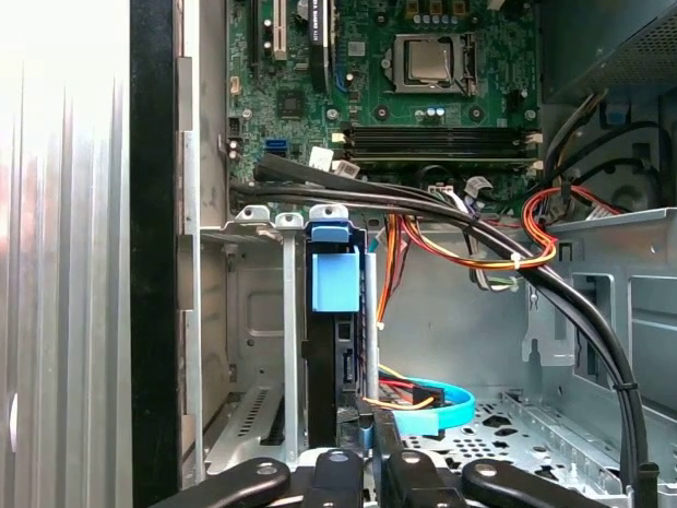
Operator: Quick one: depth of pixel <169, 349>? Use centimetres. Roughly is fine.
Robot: 17 cm
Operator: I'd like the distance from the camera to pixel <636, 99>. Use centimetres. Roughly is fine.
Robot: 34 cm
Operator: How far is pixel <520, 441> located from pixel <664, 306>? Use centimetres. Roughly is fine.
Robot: 13 cm
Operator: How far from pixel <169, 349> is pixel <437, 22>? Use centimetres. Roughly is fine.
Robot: 31 cm
